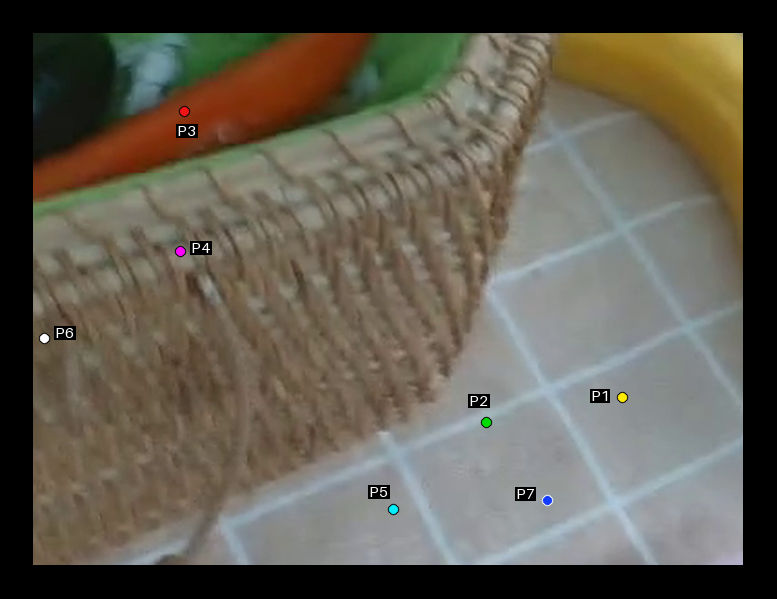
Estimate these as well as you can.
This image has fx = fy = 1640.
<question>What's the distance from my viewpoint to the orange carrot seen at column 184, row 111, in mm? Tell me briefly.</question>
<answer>That's 429 mm.</answer>
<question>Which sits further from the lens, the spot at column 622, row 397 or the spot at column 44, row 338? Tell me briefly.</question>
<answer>Farther: the spot at column 622, row 397</answer>
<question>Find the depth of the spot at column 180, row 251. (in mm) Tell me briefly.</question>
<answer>The spot at column 180, row 251 sits about 338 mm away.</answer>
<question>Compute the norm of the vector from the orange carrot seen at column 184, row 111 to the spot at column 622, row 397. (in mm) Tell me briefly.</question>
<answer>152 mm or so.</answer>
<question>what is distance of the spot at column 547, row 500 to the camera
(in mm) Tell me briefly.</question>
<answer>That's 458 mm.</answer>
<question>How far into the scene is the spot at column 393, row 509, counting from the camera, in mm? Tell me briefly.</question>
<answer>Roughly 452 mm.</answer>
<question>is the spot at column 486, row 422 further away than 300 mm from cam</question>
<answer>yes</answer>
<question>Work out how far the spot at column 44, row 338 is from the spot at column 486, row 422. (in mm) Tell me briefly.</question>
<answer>Around 167 mm, point to point.</answer>
